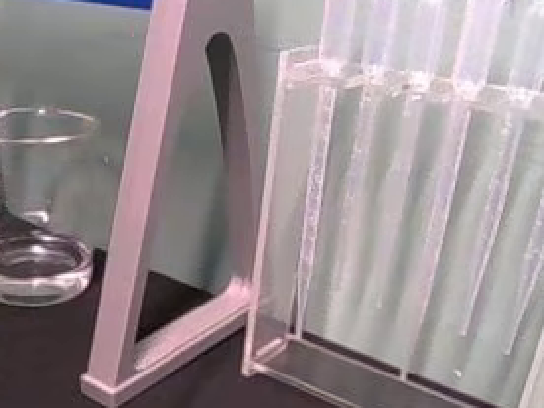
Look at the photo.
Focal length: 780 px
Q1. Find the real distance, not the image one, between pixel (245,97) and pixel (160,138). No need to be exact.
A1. about 74 millimeters

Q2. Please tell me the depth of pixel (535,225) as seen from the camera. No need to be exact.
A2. about 425 millimeters

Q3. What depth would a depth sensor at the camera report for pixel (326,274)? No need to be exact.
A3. about 501 millimeters

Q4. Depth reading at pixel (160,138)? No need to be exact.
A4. about 393 millimeters

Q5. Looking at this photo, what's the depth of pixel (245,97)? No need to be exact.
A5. about 449 millimeters

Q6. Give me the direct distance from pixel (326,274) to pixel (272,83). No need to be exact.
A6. about 123 millimeters

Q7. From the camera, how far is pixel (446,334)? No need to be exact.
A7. about 468 millimeters

